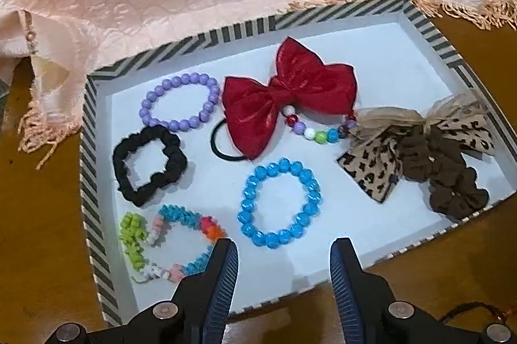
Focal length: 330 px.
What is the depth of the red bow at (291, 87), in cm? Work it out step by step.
Physical size ~ 10.1 cm
Endpoints: (226, 119), (342, 64)
Apparent size = sqrt((342 - 226)**2 + (119 - 64)**2) = 128 px
Distance = focal length * physical size / apparent size = 330 * 10.1 / 128 = 26.0 cm
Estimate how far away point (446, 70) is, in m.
0.282
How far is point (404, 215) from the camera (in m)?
0.231
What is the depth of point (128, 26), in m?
0.317
